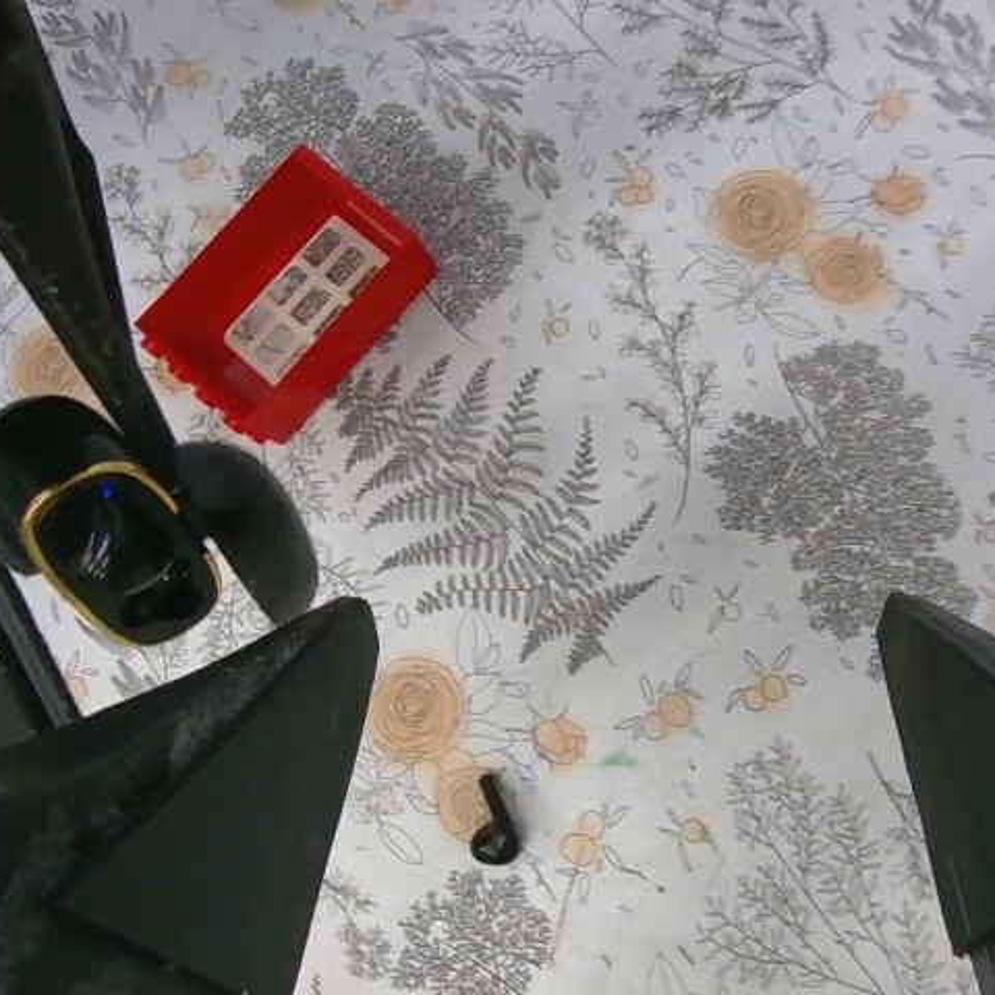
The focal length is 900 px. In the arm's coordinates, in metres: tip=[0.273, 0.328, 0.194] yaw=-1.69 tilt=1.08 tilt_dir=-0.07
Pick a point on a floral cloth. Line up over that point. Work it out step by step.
Floral cloth: at (960, 301)
Spot straight below the gripper: (674, 659)
Gap right in the image ≈ 0.113 m
Gap up in the image ≈ 0.137 m
Image right, in the arm's axes = (cos(yaw), sin(yaw)) = (cos(-1.69), sin(-1.69)) = (-0.119, -0.993)
Image up, in the arm's axes = (-sin(yaw), cos(yaw)) = (0.993, -0.119)
Move = gap right × image right + gap up × image up = 0.113 × (-0.119, -0.993) + 0.137 × (0.993, -0.119) = (0.123, -0.129) m
Goal = tip + move = (0.273, 0.328) + (0.123, -0.129) = (0.396, 0.199) m
Distance to move = √(0.123² + (-0.129)²) = 0.178 m
Lined up before moving (within 0.02 m)? 0.178 ≥ 0.02, so no
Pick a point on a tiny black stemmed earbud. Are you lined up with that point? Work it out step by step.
Tiny black stemmed earbud: at (496, 844)
Spot straight below the gripper: (674, 659)
Gap right in the image ≈ -0.065 m
Gap up in the image ≈ -0.065 m
Image right, in the arm's axes = (cos(yaw), sin(yaw)) = (cos(-1.69), sin(-1.69)) = (-0.119, -0.993)
Image up, in the arm's axes = (-sin(yaw), cos(yaw)) = (0.993, -0.119)
Move = gap right × image right + gap up × image up = -0.065 × (-0.119, -0.993) + (-0.065) × (0.993, -0.119) = (-0.057, 0.072) m
Goal = tip + move = (0.273, 0.328) + (-0.057, 0.072) = (0.216, 0.400) m
Distance to move = √((-0.057)² + 0.072²) = 0.092 m
Lined up (within 0.02 m)? 0.092 ≥ 0.02, so no
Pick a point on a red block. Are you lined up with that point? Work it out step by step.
Red block: at (314, 270)
Spot straight below the gripper: (674, 659)
Gap right in the image ≈ -0.148 m
Gap up in the image ≈ 0.161 m
Image right, in the arm's axes = (cos(yaw), sin(yaw)) = (cos(-1.69), sin(-1.69)) = (-0.119, -0.993)
Image up, in the arm's axes = (-sin(yaw), cos(yaw)) = (0.993, -0.119)
Move = gap right × image right + gap up × image up = -0.148 × (-0.119, -0.993) + 0.161 × (0.993, -0.119) = (0.177, 0.128) m
Goal = tip + move = (0.273, 0.328) + (0.177, 0.128) = (0.450, 0.456) m
Distance to move = √(0.177² + 0.128²) = 0.218 m
Lined up (within 0.02 m)? 0.218 ≥ 0.02, so no
